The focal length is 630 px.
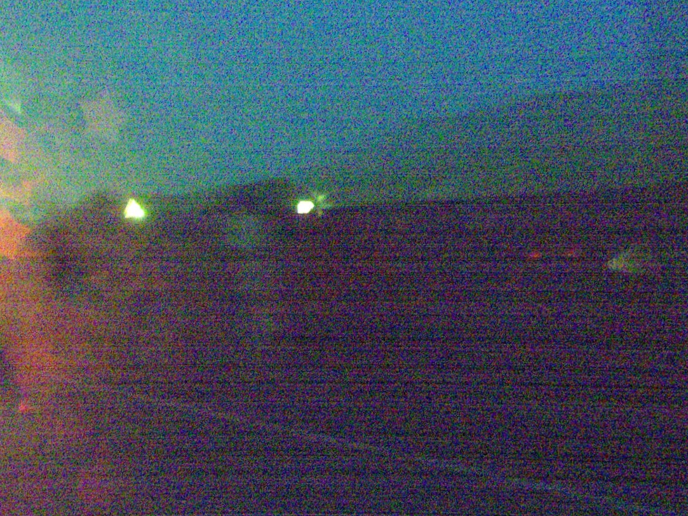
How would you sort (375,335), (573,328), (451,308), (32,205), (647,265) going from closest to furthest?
(647,265) → (573,328) → (451,308) → (375,335) → (32,205)

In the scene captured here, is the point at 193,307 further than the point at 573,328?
Yes

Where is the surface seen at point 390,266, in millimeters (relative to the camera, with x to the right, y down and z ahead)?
(542, 101, 7694)

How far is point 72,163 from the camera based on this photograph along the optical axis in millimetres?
2890

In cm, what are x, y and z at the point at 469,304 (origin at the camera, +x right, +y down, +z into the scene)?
(136, 50, 707)

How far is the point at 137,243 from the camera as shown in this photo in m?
10.8

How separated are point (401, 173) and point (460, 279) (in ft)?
4.61

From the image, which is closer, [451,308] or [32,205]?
[451,308]

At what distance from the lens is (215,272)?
951cm

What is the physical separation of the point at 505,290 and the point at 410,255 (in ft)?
3.93

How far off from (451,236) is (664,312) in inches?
86.9

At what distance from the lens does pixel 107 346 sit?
10474 millimetres

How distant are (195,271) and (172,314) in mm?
979

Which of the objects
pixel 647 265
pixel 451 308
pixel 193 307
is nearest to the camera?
pixel 647 265

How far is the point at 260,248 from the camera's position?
29.3 ft

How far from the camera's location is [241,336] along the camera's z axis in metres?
7.72

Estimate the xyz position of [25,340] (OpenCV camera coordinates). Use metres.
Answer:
(-5.98, 1.52, 11.46)

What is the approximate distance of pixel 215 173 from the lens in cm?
936

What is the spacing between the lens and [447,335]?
7.21 meters

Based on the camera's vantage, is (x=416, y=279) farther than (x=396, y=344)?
Yes

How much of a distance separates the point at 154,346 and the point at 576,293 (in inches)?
261

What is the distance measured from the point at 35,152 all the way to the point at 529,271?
5073mm

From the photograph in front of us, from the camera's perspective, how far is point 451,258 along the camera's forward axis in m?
7.22
